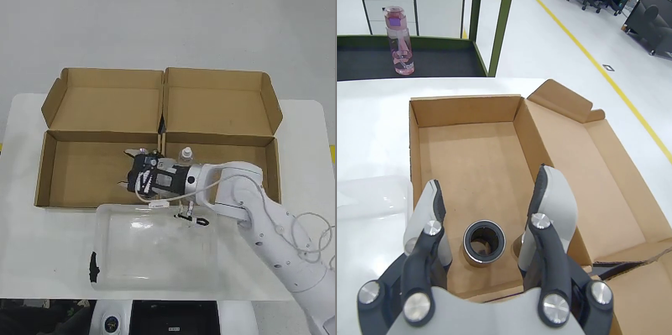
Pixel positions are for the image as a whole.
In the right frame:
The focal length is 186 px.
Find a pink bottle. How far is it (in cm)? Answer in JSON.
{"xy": [400, 40], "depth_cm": 63.9}
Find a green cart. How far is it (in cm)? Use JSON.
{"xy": [474, 19], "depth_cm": 79.5}
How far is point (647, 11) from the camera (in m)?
2.343
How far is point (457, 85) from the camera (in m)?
0.455
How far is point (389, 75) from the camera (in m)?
0.708
